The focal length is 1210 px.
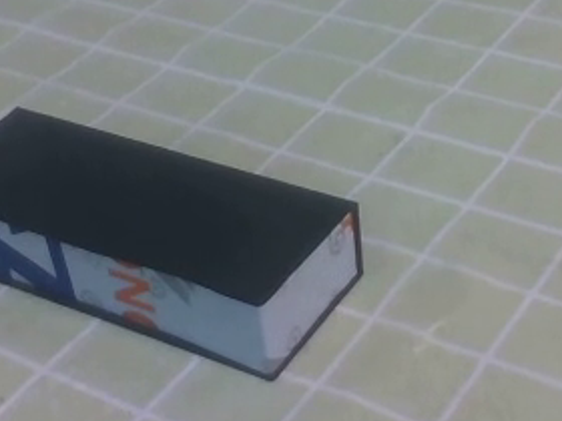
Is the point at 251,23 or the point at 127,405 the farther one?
the point at 251,23

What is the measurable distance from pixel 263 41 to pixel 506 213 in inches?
8.02

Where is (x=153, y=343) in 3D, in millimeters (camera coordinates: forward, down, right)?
(466, 51, -49)

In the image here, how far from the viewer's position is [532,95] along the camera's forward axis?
59.2 centimetres

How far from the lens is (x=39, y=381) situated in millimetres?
457

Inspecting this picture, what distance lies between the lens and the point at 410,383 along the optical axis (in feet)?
1.441

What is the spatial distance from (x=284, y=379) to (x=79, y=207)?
106mm

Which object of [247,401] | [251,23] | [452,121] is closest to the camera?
[247,401]

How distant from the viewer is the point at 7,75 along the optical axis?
662mm

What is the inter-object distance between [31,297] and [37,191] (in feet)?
0.143

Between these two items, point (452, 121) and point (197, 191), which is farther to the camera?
point (452, 121)

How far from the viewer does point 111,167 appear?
498 mm

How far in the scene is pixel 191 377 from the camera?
450 millimetres

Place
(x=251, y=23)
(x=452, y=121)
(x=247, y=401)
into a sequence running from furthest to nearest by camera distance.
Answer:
(x=251, y=23), (x=452, y=121), (x=247, y=401)

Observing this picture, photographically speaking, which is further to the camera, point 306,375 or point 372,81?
point 372,81

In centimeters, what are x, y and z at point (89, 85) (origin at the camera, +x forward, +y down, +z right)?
(64.5, -6.5, -9.9)

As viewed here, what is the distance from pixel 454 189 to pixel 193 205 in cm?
12.9

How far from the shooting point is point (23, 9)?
72.4 cm

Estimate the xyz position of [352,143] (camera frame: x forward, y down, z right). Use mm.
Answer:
(575, -32, 34)

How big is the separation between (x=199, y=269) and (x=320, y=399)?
64mm

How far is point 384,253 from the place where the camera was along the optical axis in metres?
0.503

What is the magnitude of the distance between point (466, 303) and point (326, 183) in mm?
106

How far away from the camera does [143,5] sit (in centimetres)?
71.3
